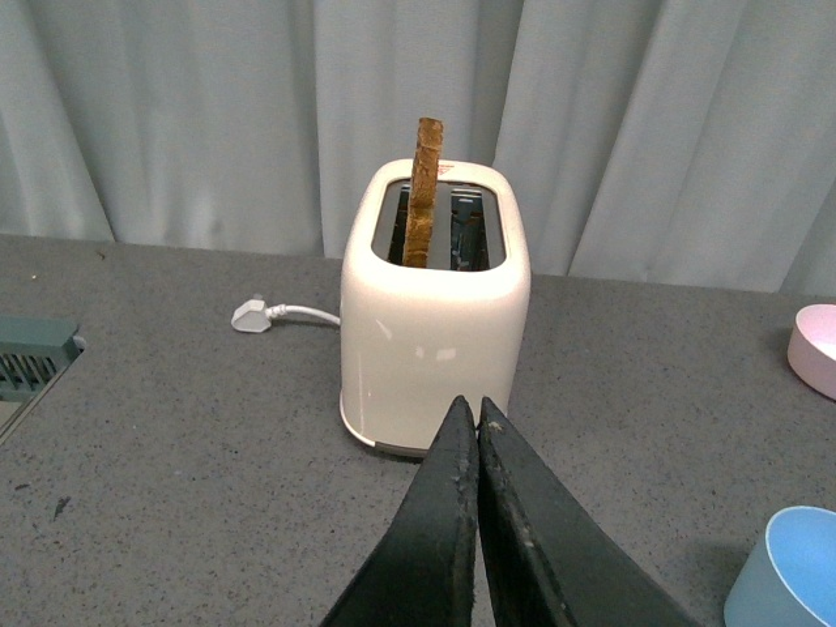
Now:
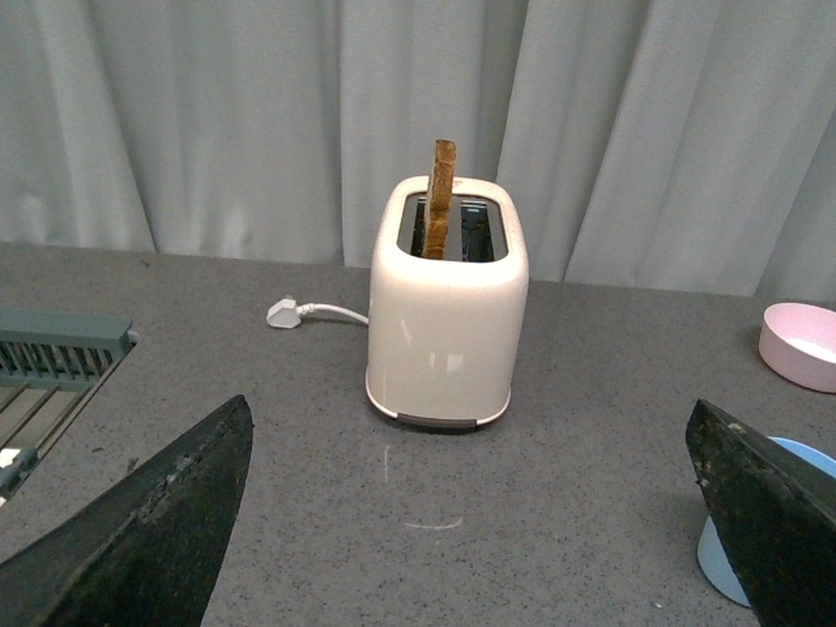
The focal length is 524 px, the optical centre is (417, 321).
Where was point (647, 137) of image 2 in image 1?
[667, 114]
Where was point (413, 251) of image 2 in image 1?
[391, 254]
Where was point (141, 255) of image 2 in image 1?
[97, 245]
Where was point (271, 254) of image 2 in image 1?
[242, 243]
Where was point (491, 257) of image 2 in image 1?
[486, 262]
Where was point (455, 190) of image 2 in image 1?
[444, 176]
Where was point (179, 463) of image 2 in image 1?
on the gripper
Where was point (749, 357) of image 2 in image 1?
[776, 365]
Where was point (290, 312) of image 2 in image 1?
[258, 315]
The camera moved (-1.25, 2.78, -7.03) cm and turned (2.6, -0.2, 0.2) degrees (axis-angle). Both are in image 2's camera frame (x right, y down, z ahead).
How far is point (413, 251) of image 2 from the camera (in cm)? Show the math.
In image 1: (391, 254)
Lens distortion: small
Corrected for the turn = (391, 254) rotated by (-2.6, 0.2, -0.2) degrees = (393, 278)
Parallax in y = 278 - 251 = 27 px
Pixels from centre = 278 - 321 = -43 px
Depth = (focal length * move down - pixels from centre * move ahead) / parallax = (524 * 2.78 - (-43) * (-7.03)) / 27 = (1456.72 - 302.29) / 27 = 1154.43 / 27 = 42.8 cm
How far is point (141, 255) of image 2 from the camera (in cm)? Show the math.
In image 1: (97, 245)
Lens distortion: small
Corrected for the turn = (97, 245) rotated by (-2.6, 0.2, -0.2) degrees = (101, 270)
Parallax in x = 101 - 141 = -40 px
Pixels from centre = 101 - 417 = -316 px
Depth = (focal length * move right - pixels from centre * move ahead) / parallax = (524 * (-1.25) - (-316) * (-7.03)) / (-40) = (-655 - 2221.48) / (-40) = -2876.48 / (-40) = 71.9 cm
